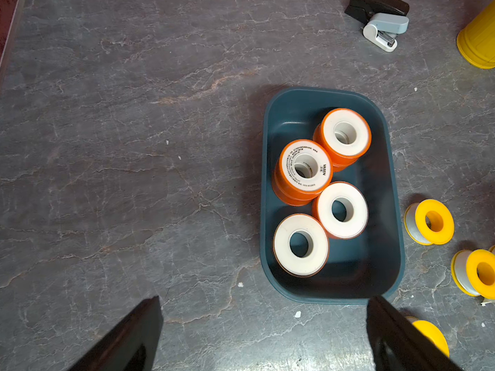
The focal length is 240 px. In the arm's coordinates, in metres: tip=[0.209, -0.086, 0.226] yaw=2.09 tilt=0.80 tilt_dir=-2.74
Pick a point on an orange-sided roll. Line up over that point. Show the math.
Orange-sided roll: at (342, 133)
Going straight down, the gripper lands at: (243, 274)
Gap right in the image ≈ 0.136 m
Gap up in the image ≈ 0.174 m
Image right, in the arm's axes = (cos(yaw), sin(yaw)) = (cos(2.09), sin(2.09)) = (-0.496, 0.868)
Image up, in the arm's axes = (-sin(yaw), cos(yaw)) = (-0.868, -0.496)
Move = gap right × image right + gap up × image up = 0.136 × (-0.496, 0.868) + 0.174 × (-0.868, -0.496) = (-0.218, 0.032) m
Target = tip + move = (0.209, -0.086) + (-0.218, 0.032) = (-0.009, -0.054) m
Length of the move = √((-0.218)² + 0.032²) = 0.220 m
Lined up before moving (within 0.02 m)? 0.220 ≥ 0.02, so no
